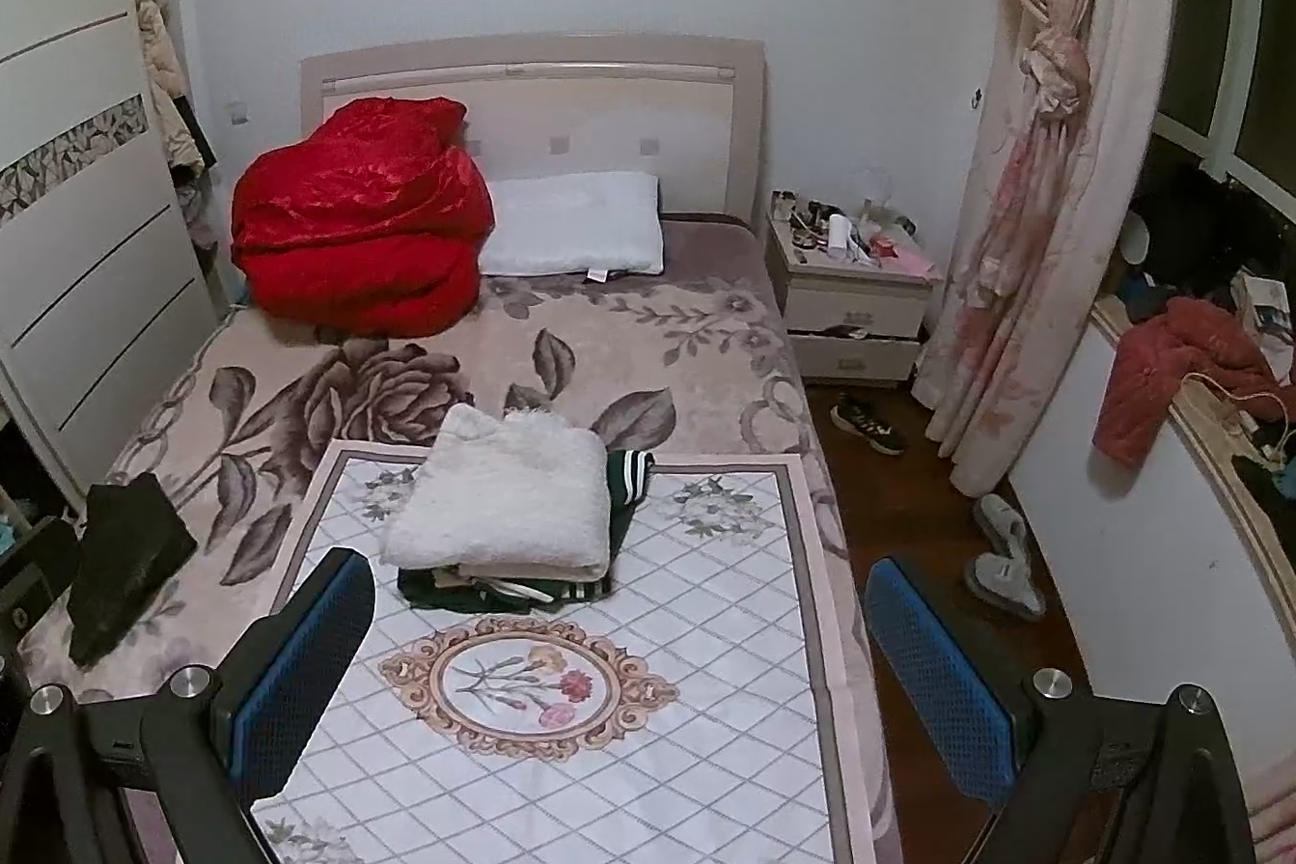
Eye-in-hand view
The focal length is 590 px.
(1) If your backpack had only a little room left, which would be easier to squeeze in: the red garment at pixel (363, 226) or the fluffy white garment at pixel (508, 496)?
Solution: the fluffy white garment
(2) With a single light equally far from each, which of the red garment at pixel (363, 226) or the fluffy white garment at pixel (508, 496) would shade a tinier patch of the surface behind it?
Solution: the fluffy white garment
